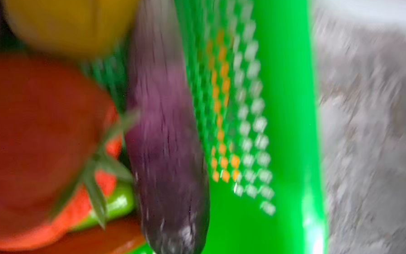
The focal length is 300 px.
<question>depth from camera for point [400, 207]
In cm, please. Reply in plain English.</question>
<answer>The camera depth at point [400, 207] is 27.0 centimeters.</answer>
<question>Estimate the distance that separates the purple eggplant at [168, 155] and point [364, 245]. In cm, please. Reply in plain English.</question>
<answer>The 3D distance between the purple eggplant at [168, 155] and point [364, 245] comes to 21.1 centimeters.</answer>
<question>What's nearer the camera in this picture, point [307, 130] or the purple eggplant at [168, 155]? Reply in plain English.</question>
<answer>From the camera's viewpoint, the closer of point [307, 130] and the purple eggplant at [168, 155] is point [307, 130].</answer>
<question>the depth at point [143, 133]? In cm, please. Reply in plain English.</question>
<answer>The distance between the lens and point [143, 133] is 15.9 centimeters.</answer>
<question>Do you think point [364, 245] or point [220, 10] is closer to the camera? Reply in plain English.</question>
<answer>Between point [364, 245] and point [220, 10], the one more in the foreground is point [220, 10].</answer>
<question>From the camera's point of view, is point [195, 66] more than 10 centimeters away?</question>
<answer>yes</answer>
<question>From this vantage point, how far off is point [252, 94]? In cm, please. Reply in plain English.</question>
<answer>The estimated depth of point [252, 94] from the camera is 12.7 centimeters.</answer>
<question>Distance, point [195, 66] to point [252, 94]? In cm, please. Reply in plain English.</question>
<answer>The estimated distance from point [252, 94] to point [195, 66] is 5.6 centimeters.</answer>
